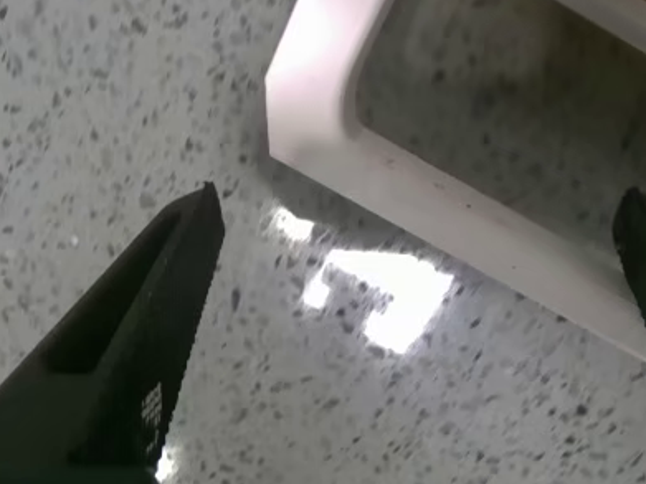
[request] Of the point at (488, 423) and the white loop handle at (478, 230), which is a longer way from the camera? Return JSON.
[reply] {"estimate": "point at (488, 423)"}
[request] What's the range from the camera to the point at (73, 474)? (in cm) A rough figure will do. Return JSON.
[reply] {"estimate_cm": 7}
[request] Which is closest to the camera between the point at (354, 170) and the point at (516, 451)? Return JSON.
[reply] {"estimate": "point at (354, 170)"}
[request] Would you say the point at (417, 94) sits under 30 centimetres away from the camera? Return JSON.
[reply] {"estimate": true}
